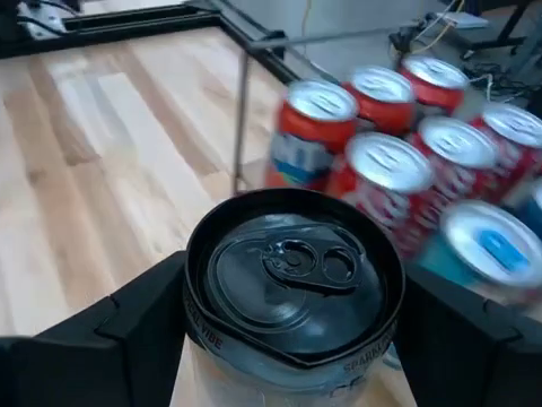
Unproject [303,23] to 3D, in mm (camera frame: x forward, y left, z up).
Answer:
(2912, -249, 1421)

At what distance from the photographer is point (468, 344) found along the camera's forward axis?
68 mm

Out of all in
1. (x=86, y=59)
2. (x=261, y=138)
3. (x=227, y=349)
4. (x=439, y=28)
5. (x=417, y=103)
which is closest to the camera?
(x=227, y=349)

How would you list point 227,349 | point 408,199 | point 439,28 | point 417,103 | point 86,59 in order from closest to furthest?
point 227,349
point 408,199
point 417,103
point 86,59
point 439,28

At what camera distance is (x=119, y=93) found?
21.17 inches

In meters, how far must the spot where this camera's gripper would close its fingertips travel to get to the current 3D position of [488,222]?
0.153

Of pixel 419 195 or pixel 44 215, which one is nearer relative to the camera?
pixel 419 195

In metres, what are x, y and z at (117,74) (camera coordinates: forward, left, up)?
(0.572, 0.244, 0.206)

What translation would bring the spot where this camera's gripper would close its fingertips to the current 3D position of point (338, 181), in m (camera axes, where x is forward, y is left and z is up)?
(0.148, -0.041, 0.034)

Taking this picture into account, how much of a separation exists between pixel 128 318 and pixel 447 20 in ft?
11.500

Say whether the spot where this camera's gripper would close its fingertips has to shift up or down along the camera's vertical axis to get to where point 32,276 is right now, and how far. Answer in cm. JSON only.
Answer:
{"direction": "down", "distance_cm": 4.9}

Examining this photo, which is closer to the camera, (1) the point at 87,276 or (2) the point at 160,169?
(1) the point at 87,276

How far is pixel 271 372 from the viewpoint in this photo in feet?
0.265

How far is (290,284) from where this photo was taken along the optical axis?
91 millimetres

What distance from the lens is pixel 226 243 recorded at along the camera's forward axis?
99mm

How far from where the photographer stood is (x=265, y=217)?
107 millimetres

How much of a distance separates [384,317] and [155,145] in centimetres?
43.3

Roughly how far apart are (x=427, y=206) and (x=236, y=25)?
0.592 metres

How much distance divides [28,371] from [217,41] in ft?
2.404

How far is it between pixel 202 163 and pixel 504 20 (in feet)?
11.845

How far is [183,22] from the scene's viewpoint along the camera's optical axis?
2.282 ft

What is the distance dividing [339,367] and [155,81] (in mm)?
576

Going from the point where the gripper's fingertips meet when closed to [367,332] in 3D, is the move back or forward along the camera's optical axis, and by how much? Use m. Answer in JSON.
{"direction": "back", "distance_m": 0.023}

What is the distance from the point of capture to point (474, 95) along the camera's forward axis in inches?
94.11

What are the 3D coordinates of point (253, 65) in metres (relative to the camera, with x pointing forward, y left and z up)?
(0.648, 0.032, 0.244)

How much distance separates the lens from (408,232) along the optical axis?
257 millimetres

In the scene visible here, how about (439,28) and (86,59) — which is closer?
(86,59)
